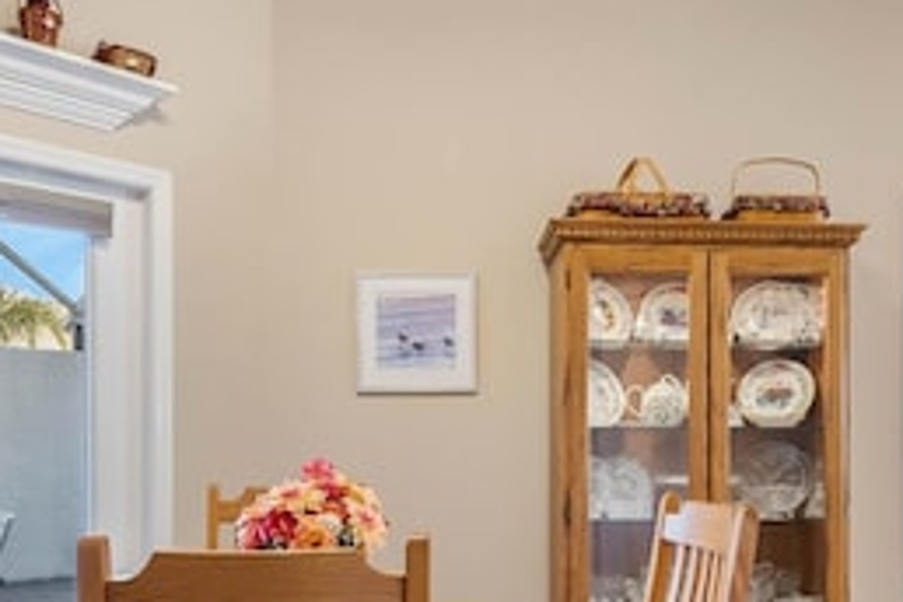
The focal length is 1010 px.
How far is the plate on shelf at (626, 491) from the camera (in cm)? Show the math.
Edge pixels: (588, 487), (655, 487)
True size ≈ 22.6 cm
Apparent size = 655 − 588 = 67 px
Depth = focal length × true size / apparent size = 1010 × 22.6 / 67 = 340.7 cm
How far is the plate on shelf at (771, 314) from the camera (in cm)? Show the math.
Edge pixels: (729, 314), (824, 314)
True size ≈ 31.3 cm
Apparent size = 824 − 729 = 95 px
Depth = focal length × true size / apparent size = 1010 × 31.3 / 95 = 332.8 cm
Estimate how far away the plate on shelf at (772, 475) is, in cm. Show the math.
Edge pixels: (731, 482), (812, 481)
True size ≈ 27.3 cm
Apparent size = √((812 − 731)² + (482 − 481)²) = 81 px
Depth = focal length × true size / apparent size = 1010 × 27.3 / 81 = 340.4 cm
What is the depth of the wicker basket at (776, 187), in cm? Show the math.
Edge pixels: (724, 211), (830, 210)
True size ≈ 34.8 cm
Apparent size = √((830 − 724)² + (211 − 210)²) = 106 px
Depth = focal length × true size / apparent size = 1010 × 34.8 / 106 = 331.6 cm
